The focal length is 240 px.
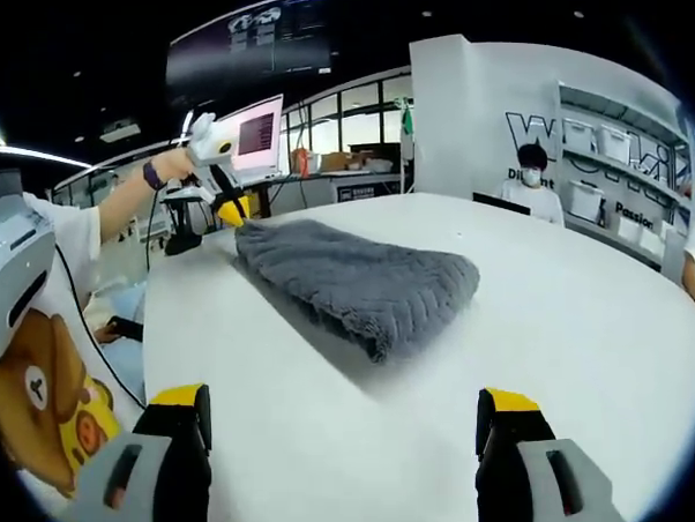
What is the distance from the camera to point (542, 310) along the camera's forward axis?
0.237m

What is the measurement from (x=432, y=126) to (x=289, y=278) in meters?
2.812

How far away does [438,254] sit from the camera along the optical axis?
11.26 inches

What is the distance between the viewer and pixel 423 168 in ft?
8.496

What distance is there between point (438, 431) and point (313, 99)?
5.534 metres

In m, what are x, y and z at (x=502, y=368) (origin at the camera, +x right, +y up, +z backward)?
(0.139, -0.094, -0.168)

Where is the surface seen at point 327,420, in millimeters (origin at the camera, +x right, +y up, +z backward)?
(-14, -110, -142)

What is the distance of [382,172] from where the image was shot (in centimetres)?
256.9

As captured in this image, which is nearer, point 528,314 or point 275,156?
point 528,314

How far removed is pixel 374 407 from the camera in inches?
5.98

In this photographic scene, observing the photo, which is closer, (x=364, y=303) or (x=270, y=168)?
(x=364, y=303)

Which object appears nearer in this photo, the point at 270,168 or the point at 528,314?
the point at 528,314

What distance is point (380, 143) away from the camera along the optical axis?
3412mm

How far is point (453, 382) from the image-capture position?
16.5 cm

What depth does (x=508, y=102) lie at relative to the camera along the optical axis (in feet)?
5.490

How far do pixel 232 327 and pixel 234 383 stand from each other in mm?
83

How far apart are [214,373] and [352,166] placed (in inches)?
119.86

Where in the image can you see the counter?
(574, 313)
